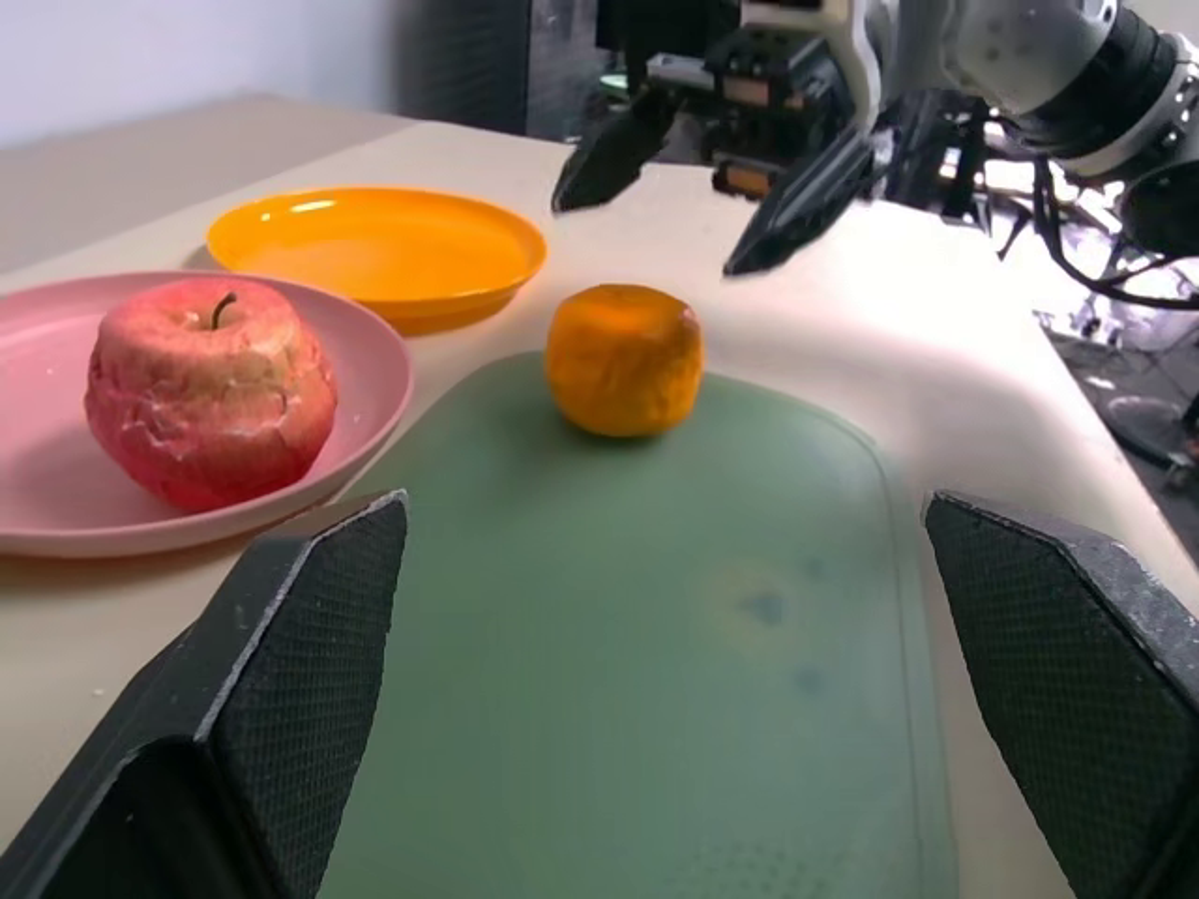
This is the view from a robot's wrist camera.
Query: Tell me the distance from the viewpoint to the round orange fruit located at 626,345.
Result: 29.6 centimeters.
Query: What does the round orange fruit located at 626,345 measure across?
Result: 6.7 centimeters.
